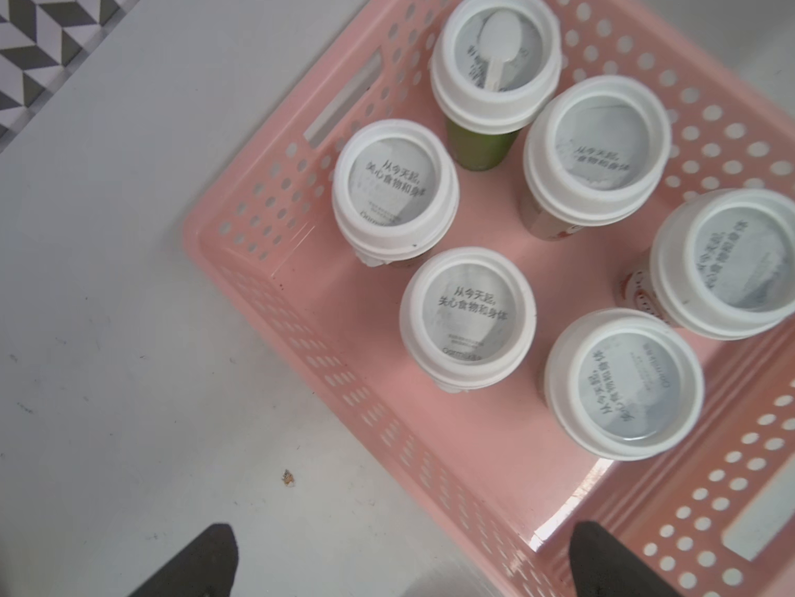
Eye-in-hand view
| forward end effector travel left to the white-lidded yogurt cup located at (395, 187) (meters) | 0.15 |
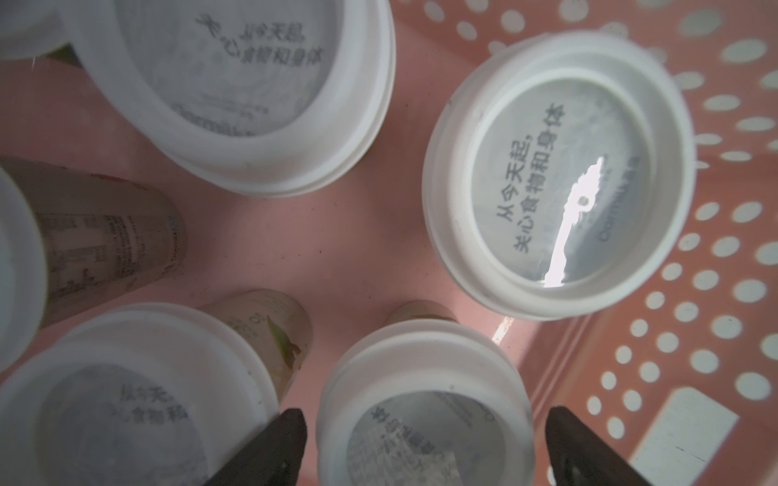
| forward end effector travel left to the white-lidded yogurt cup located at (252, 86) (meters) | 0.02 |
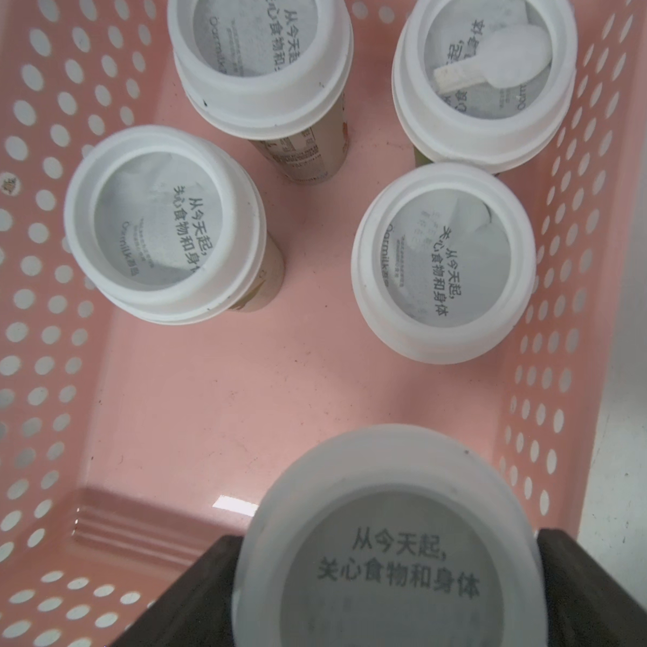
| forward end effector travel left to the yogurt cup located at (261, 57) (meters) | 0.12 |
